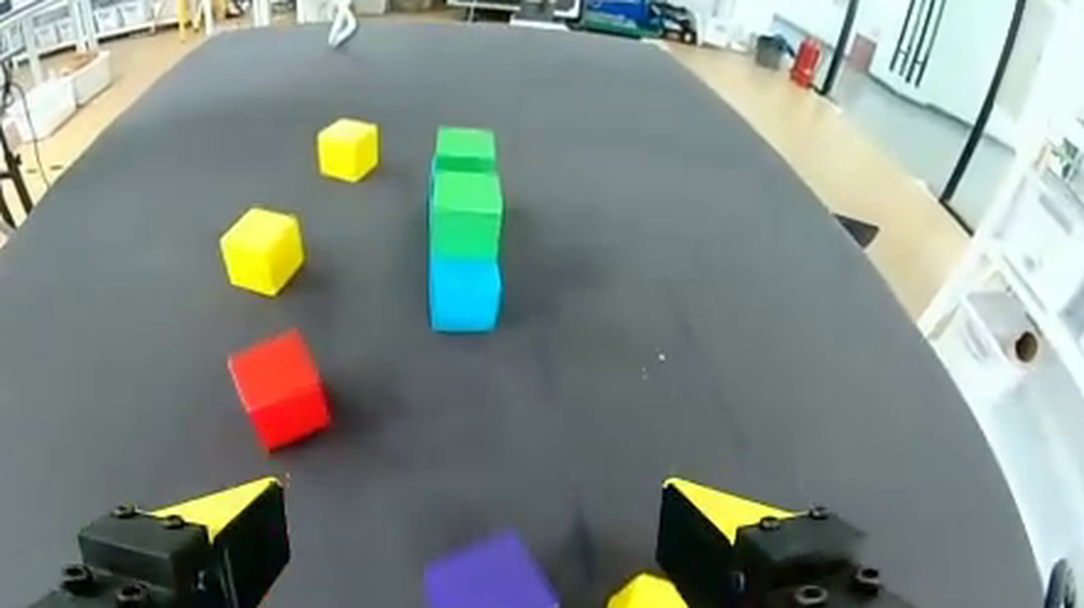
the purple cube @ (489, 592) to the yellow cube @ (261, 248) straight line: 18 centimeters.
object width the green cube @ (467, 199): 3 centimeters.
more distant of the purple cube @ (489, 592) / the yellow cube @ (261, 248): The yellow cube.
